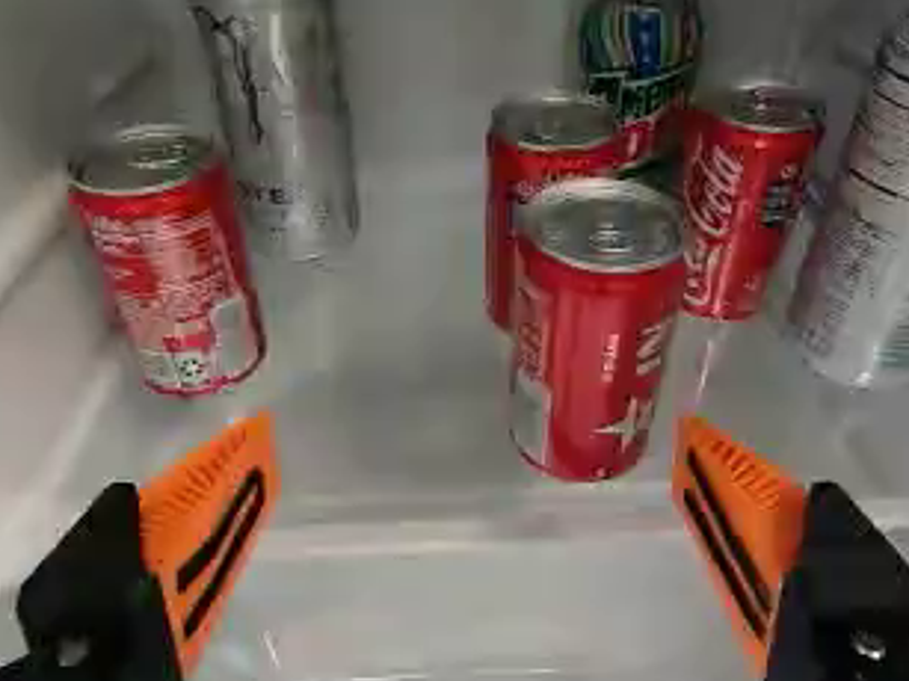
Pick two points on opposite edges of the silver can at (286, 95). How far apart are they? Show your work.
Real size ≈ 5.6 cm
Edge pixels: (221, 105), (341, 87)
Size in the image = √((341 − 221)² + (105 − 87)²) = 121 px
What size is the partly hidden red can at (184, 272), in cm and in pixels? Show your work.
Real size ≈ 10.9 cm
Edge pixels: (126, 127), (229, 382)
Size in the image = √((229 − 126)² + (382 − 127)²) = 275 px
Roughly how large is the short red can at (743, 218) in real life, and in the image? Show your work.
Real size ≈ 10.7 cm
Edge pixels: (731, 317), (760, 85)
Size in the image = √((760 − 731)² + (317 − 85)²) = 234 px
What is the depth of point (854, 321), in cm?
29.4
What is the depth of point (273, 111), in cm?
32.8
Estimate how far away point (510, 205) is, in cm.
29.3
